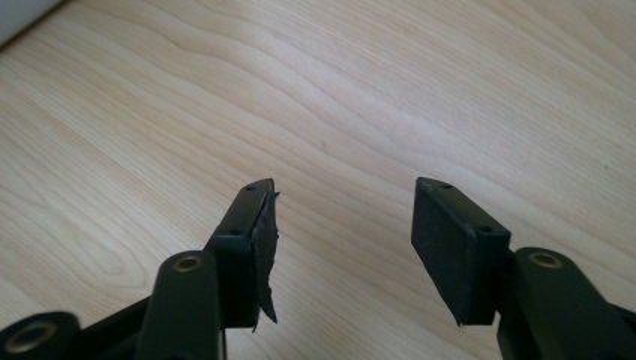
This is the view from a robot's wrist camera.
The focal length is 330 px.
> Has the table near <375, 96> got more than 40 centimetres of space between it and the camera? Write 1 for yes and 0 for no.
0
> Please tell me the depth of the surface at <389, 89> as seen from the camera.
16.6 centimetres
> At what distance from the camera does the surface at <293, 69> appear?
17.0 centimetres
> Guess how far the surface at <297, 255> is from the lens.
15.4 centimetres
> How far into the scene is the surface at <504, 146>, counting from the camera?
15.9 centimetres
